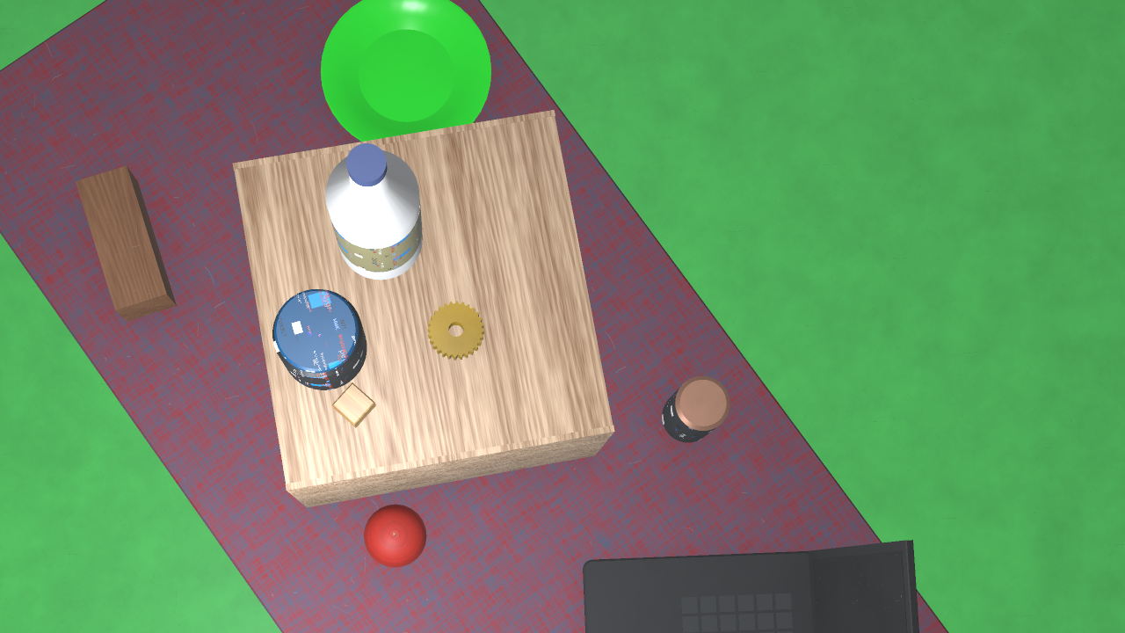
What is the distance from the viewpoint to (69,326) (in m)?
2.056

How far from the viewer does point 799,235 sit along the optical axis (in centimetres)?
284.8

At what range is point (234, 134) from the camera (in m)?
2.096

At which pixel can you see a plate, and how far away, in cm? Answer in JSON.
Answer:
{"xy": [404, 68], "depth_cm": 211.2}

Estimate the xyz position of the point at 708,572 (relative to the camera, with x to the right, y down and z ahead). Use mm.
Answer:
(147, 258, 2041)

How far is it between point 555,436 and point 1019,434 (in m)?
1.203

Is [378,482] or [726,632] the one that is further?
[726,632]

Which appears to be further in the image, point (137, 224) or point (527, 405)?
point (137, 224)

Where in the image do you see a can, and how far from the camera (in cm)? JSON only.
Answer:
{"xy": [695, 409], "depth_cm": 194.2}

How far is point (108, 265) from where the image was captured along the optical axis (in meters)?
1.995

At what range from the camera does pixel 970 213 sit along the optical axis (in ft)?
9.403

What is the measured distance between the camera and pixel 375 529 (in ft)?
6.528

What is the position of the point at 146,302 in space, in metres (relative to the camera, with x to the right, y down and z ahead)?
(-0.411, -0.013, 2.002)

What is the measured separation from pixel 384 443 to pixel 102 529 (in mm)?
1058

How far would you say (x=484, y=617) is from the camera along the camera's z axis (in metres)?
2.034

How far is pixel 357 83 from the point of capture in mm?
2106

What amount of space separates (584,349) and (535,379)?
51mm

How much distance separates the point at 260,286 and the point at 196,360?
274mm

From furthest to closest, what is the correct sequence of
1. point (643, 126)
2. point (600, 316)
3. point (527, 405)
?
point (643, 126) → point (600, 316) → point (527, 405)
